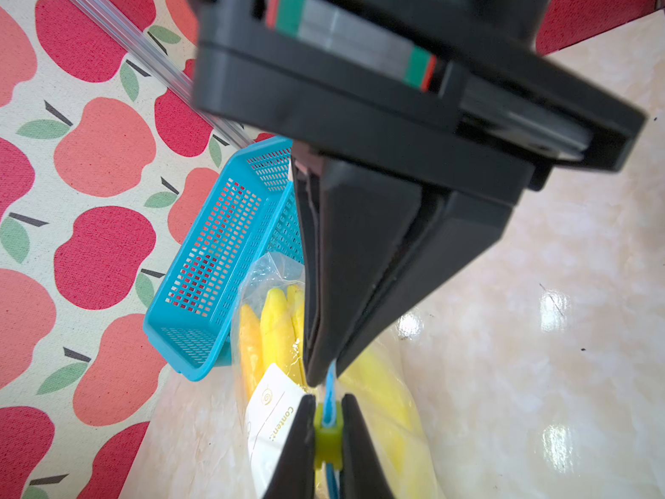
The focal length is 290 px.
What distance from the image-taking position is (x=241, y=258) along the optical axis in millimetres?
580

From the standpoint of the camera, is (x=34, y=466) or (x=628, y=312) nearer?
(x=628, y=312)

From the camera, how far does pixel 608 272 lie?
229mm

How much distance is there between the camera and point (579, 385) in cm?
21.1

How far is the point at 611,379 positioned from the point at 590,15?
1.344 ft

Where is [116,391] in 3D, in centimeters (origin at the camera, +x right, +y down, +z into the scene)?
(-40.3, 24.7, 52.8)

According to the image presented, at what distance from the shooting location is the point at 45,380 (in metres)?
0.46

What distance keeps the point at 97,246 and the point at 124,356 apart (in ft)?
0.66

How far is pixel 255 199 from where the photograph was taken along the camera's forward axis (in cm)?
60.6

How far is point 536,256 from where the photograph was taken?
0.867ft

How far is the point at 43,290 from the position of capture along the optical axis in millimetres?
465

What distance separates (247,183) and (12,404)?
49.6cm

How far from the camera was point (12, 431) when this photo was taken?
430 mm

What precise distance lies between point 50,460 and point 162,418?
16.4 cm

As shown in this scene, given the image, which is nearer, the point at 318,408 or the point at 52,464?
the point at 318,408

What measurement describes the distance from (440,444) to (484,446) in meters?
0.04

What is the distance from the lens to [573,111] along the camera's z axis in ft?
0.20

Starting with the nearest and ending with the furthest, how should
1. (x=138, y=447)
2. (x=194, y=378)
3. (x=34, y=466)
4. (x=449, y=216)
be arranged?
1. (x=449, y=216)
2. (x=194, y=378)
3. (x=34, y=466)
4. (x=138, y=447)

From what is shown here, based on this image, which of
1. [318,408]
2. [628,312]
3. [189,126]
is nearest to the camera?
[318,408]

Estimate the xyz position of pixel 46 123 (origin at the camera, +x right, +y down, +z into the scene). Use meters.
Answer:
(-0.489, -0.202, 0.476)

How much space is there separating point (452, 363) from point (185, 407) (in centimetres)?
44.9

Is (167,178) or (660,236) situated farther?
(167,178)

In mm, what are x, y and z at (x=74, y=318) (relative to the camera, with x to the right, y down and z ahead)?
(-449, 113, 491)
